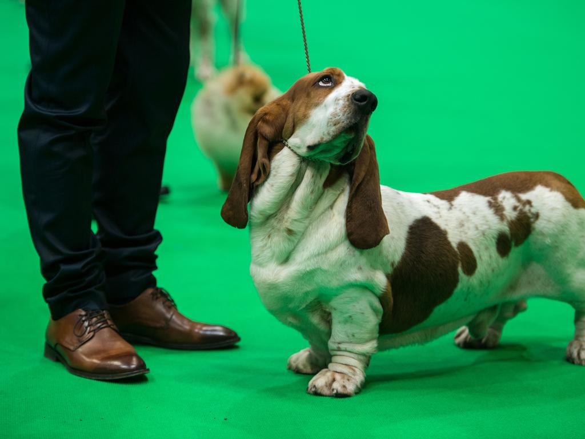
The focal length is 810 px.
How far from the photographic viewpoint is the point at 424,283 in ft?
8.13

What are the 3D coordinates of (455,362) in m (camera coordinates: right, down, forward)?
(0.55, 0.48, 2.75)

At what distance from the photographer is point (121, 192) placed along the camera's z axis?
2803mm

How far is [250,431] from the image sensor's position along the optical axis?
6.95 ft

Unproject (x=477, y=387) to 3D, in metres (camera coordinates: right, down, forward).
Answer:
(0.56, 0.51, 2.46)

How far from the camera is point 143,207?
2840 millimetres

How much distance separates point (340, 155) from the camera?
2.30 meters

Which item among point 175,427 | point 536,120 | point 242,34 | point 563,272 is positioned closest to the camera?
point 175,427

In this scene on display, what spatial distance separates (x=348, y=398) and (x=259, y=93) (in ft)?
10.2

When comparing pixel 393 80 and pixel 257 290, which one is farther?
pixel 393 80

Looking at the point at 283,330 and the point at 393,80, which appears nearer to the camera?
the point at 283,330

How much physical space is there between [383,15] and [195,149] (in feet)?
12.7

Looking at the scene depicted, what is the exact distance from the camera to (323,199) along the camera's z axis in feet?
7.78

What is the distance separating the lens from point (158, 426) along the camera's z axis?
2.15 metres

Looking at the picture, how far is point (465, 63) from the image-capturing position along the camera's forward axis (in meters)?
7.83

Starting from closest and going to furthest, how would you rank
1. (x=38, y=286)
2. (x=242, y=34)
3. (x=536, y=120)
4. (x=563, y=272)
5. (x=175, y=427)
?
(x=175, y=427) → (x=563, y=272) → (x=38, y=286) → (x=536, y=120) → (x=242, y=34)

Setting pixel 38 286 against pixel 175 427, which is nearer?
pixel 175 427

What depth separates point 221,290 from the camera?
3.54m

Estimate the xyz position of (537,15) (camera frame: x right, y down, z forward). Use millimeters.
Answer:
(2606, -2174, 8633)

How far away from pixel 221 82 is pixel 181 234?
1.25m

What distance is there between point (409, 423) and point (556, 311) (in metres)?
1.39

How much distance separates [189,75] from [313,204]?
570 centimetres

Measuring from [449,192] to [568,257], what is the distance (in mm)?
440
